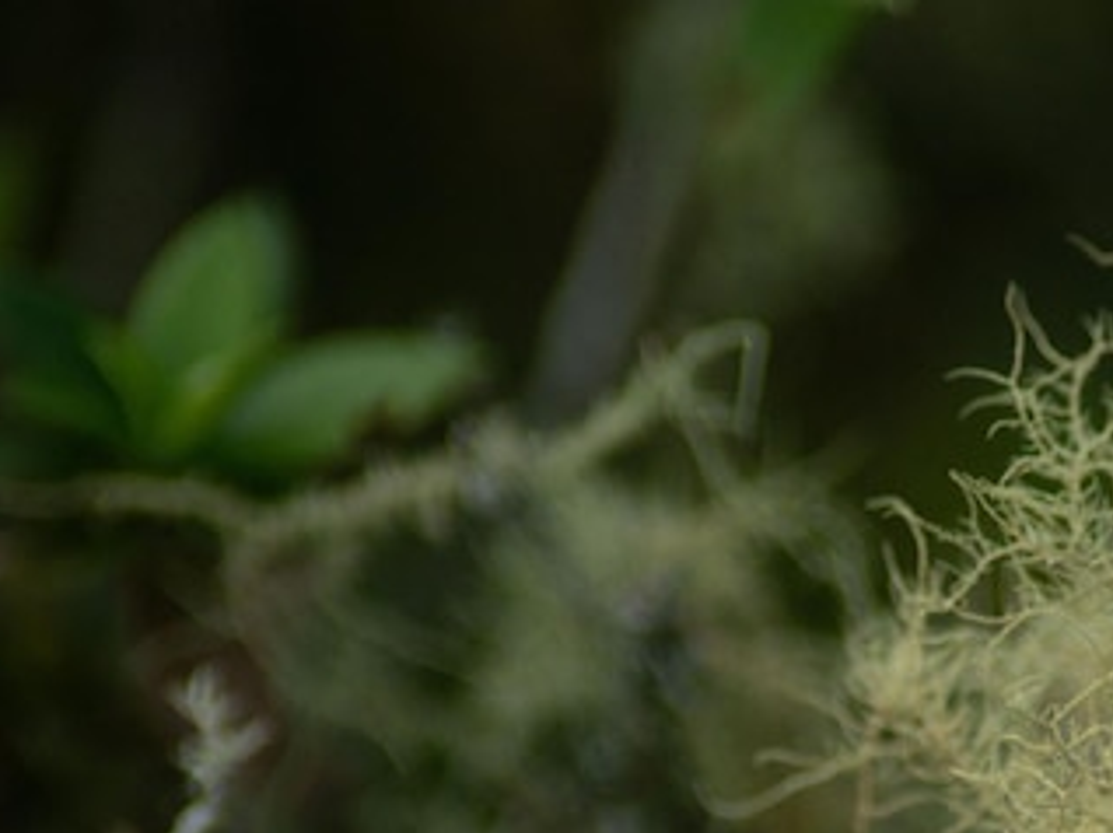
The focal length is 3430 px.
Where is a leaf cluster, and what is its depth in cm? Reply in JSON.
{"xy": [197, 365], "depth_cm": 39.3}
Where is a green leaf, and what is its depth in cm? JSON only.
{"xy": [341, 397], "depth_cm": 38.9}
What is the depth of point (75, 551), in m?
0.401
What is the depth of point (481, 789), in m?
0.423
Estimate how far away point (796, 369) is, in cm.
51.5
